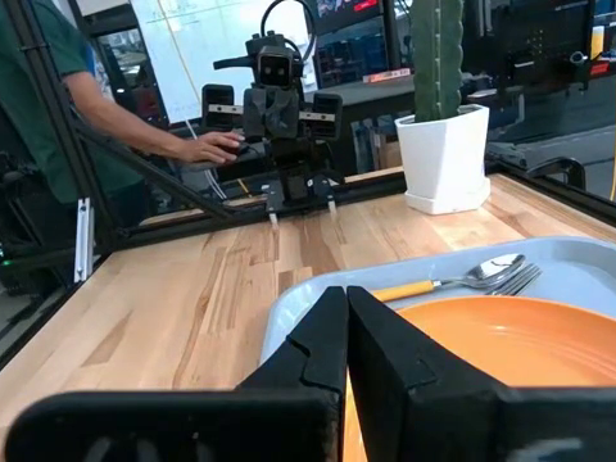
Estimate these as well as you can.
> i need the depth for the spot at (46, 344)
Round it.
50 centimeters
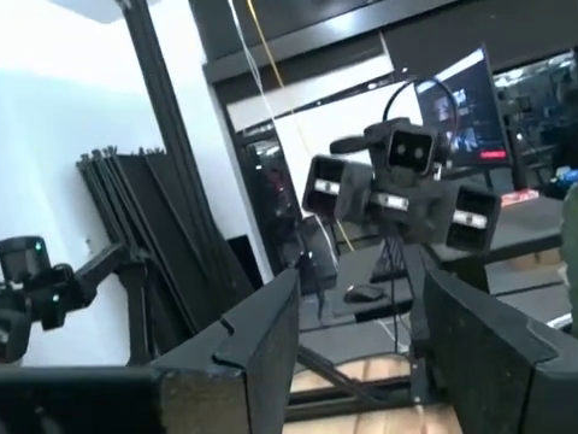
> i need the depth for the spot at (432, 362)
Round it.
70 centimeters
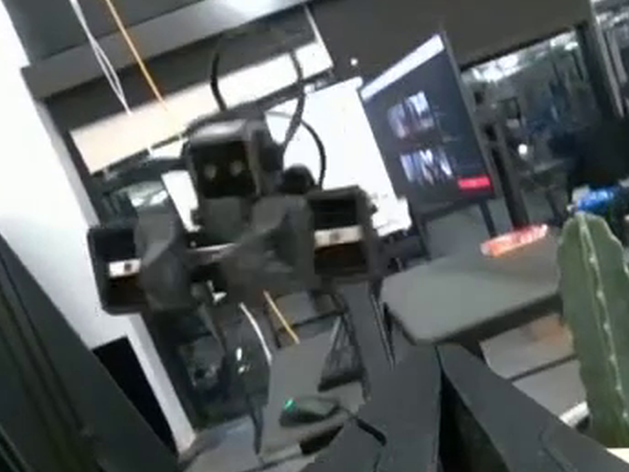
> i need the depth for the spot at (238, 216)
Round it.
39 centimeters
